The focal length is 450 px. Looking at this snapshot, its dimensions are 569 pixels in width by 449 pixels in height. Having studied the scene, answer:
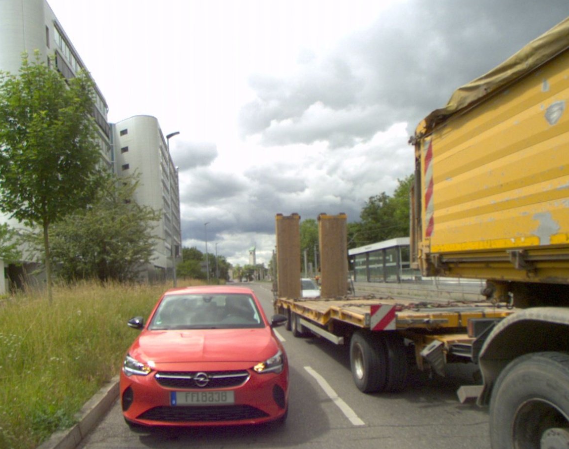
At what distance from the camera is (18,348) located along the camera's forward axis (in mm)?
5929

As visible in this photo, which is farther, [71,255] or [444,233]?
[71,255]

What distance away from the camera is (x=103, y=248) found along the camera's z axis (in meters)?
18.6

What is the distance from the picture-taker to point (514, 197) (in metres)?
2.59

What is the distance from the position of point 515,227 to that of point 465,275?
713mm

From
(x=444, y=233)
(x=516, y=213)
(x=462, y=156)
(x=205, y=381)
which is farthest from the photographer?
(x=205, y=381)

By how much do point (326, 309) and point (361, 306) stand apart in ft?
4.13

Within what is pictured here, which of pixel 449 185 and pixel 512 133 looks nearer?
pixel 512 133

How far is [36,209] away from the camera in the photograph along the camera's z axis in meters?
10.9

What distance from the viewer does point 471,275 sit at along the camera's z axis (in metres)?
3.16

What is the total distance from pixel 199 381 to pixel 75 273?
748 inches

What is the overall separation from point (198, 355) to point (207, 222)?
52.3m

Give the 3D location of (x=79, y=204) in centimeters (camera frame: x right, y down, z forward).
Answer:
(-526, -50, 1106)

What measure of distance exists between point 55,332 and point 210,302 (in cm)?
279

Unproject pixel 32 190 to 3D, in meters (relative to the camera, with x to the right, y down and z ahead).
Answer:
(-5.81, -0.79, 9.84)

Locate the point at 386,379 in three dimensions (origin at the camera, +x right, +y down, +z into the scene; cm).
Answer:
(122, 192, 555)

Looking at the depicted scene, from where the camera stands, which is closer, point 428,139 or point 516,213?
point 516,213

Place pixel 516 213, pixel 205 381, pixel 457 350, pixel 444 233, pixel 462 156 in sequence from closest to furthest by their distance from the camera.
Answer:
pixel 516 213 → pixel 462 156 → pixel 444 233 → pixel 205 381 → pixel 457 350

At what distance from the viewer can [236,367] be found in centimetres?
407

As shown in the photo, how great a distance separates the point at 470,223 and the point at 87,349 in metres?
6.22

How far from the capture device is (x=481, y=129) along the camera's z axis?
2954mm

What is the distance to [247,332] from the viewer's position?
598 centimetres

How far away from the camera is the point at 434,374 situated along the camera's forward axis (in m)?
4.84
